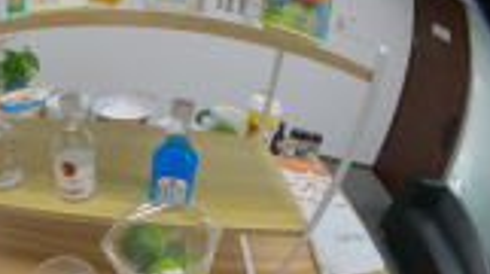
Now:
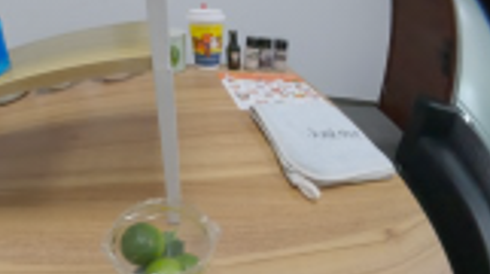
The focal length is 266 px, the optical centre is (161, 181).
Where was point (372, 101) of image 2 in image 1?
[367, 165]
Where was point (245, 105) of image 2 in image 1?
hidden
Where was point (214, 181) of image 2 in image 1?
[275, 271]
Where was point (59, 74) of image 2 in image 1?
[248, 230]
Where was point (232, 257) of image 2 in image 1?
out of view
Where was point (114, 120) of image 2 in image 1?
hidden
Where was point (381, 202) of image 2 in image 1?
out of view
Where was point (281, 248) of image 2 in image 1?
out of view
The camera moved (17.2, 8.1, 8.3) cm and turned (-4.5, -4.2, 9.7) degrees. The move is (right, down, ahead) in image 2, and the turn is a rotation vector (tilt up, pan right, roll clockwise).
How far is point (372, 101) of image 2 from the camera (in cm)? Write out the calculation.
In image 1: (367, 165)
Lens distortion: too large to triangulate
Estimated depth: about 201.6 cm
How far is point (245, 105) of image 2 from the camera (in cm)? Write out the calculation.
In image 1: hidden, so can't triangulate
Estimated depth: about 43.5 cm
